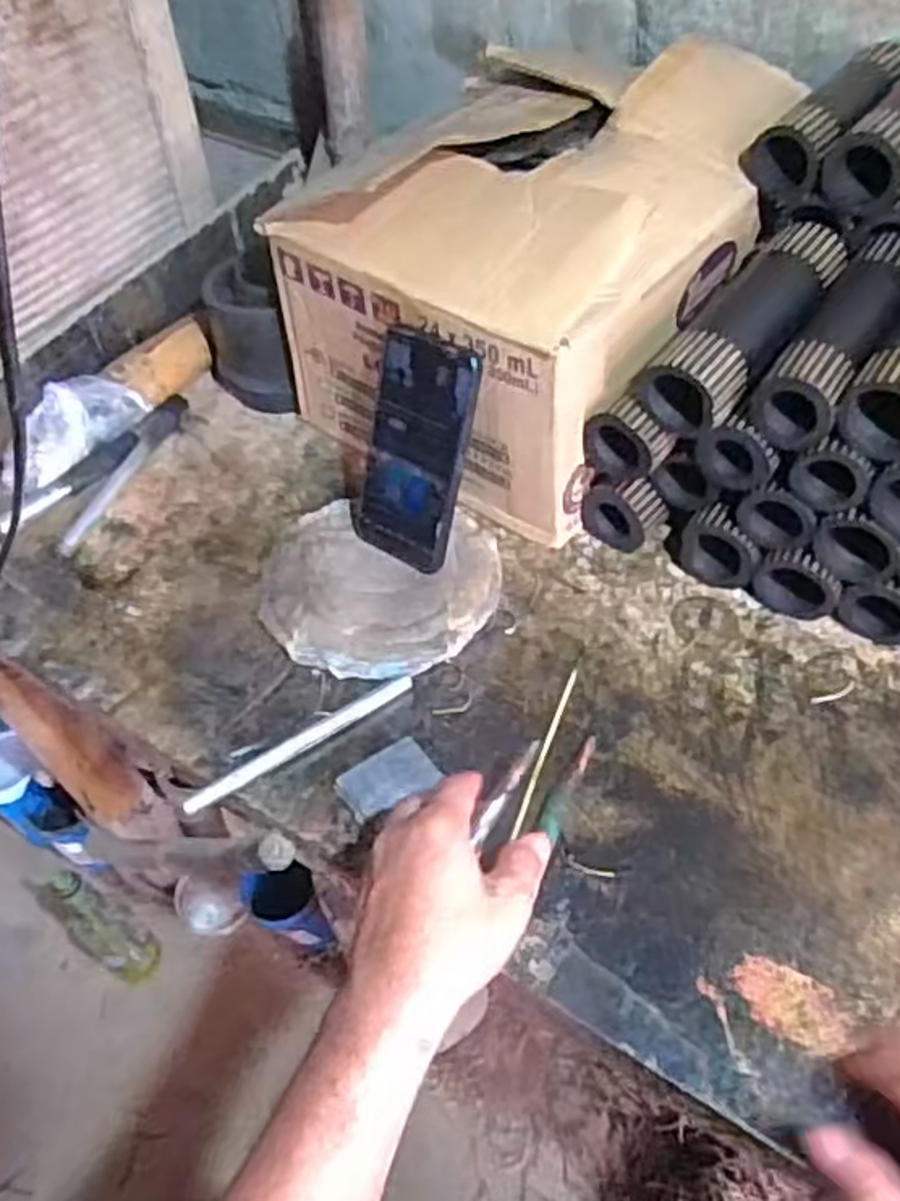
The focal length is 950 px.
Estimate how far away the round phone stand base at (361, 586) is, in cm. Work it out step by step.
Opposite edges: (259, 589), (501, 589)
Actual size across the line of sight ≈ 17.6 cm
Size in the image = 501 - 259 = 242 px
Depth = focal length * actual size / size in the image = 950 * 17.6 / 242 = 69.1 cm
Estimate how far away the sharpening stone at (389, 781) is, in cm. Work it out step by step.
Opposite edges: (344, 805), (429, 757)
Actual size across the line of sight ≈ 6.1 cm
Size in the image = sqrt((429 - 344)^2 + (805 - 757)^2) = 98 px
Depth = focal length * actual size / size in the image = 950 * 6.1 / 98 = 59.1 cm
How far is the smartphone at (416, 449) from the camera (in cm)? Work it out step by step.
Opposite edges: (437, 336), (395, 558)
Actual size across the line of sight ≈ 15.7 cm
Size in the image = sqrt((437 - 395)^2 + (558 - 336)^2) = 226 px
Depth = focal length * actual size / size in the image = 950 * 15.7 / 226 = 66.0 cm
